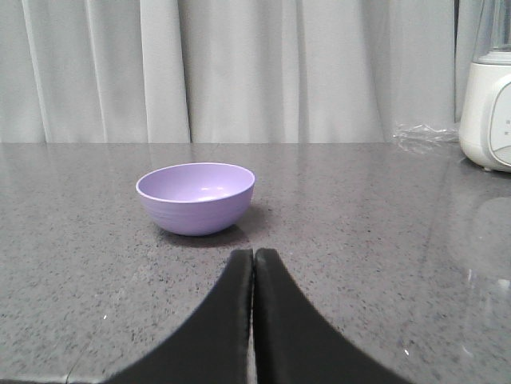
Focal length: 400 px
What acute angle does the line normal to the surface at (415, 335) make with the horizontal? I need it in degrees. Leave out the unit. 90
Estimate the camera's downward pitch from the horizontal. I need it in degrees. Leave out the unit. 21
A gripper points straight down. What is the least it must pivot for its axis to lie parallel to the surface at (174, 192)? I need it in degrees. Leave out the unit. 40
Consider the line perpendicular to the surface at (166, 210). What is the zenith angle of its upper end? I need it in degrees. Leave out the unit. 78
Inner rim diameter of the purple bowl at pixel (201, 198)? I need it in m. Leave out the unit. 0.126
